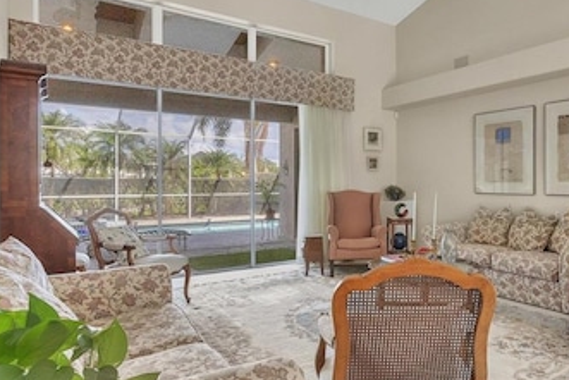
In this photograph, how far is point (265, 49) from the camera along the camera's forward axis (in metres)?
5.52

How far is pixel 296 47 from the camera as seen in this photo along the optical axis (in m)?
5.75

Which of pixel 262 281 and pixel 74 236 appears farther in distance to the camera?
pixel 262 281

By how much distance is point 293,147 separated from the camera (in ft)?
19.4

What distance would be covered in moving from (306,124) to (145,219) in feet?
7.20

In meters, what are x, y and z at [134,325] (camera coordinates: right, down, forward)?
(-0.71, 0.68, 2.39)

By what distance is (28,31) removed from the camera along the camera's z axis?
4347 millimetres

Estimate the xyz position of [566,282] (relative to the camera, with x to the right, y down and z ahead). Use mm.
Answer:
(2372, 781, 3248)

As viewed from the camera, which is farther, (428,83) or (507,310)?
(428,83)

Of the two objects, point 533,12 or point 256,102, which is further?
point 256,102

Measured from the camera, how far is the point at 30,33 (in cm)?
436

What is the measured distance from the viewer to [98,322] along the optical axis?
2552 millimetres

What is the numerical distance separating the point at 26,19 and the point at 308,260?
3.67 m

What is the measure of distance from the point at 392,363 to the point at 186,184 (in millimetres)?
4392

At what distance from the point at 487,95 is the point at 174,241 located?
4.09m

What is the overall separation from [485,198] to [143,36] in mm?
4274

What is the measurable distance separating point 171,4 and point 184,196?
2122mm

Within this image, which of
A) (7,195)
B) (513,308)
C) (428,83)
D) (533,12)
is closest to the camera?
(7,195)

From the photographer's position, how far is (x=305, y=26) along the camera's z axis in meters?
5.65

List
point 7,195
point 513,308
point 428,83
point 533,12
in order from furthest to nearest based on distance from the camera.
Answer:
point 428,83, point 533,12, point 513,308, point 7,195

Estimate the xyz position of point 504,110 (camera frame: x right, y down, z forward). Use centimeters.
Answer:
(264, -94, 475)

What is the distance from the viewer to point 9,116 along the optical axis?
3101mm

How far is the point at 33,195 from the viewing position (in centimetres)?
313
